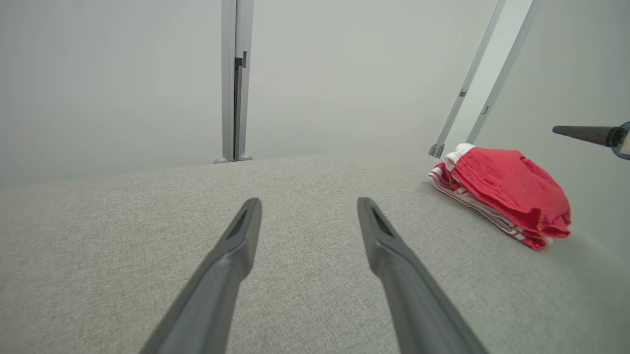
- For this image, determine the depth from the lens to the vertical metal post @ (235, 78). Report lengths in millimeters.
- Depth: 582 millimeters.
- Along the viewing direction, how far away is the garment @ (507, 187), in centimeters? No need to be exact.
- Roughly 32 centimeters.
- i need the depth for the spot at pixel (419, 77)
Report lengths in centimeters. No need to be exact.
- 89 centimeters from the camera.
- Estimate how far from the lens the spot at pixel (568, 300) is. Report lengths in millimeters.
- About 235 millimeters from the camera.
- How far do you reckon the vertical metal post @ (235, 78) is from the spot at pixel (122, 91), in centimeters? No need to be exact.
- I get 23 centimeters.
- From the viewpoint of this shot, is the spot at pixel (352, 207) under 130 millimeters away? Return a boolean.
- False
